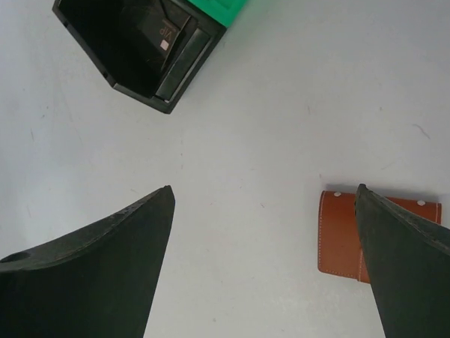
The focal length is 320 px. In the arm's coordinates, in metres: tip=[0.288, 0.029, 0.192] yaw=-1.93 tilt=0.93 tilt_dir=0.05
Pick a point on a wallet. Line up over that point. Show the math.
Wallet: pixel (339, 232)
Spot straight below the gripper: (352, 164)
Error right in the image: about -0.006 m
Error up in the image: about -0.062 m
Image right, in the arm's axes = (cos(yaw), sin(yaw)) = (cos(-1.93), sin(-1.93)) = (-0.352, -0.936)
Image up, in the arm's axes = (-sin(yaw), cos(yaw)) = (0.936, -0.352)
Move = error right * image right + error up * image up = -0.006 * (-0.352, -0.936) + (-0.062) * (0.936, -0.352) = (-0.056, 0.027) m
Target = tip + move = (0.288, 0.029) + (-0.056, 0.027) = (0.232, 0.056) m
Distance to move = sqrt((-0.056)^2 + 0.027^2) = 0.062 m
Lined up already (within 0.02 m)? 0.062 >= 0.02, so no
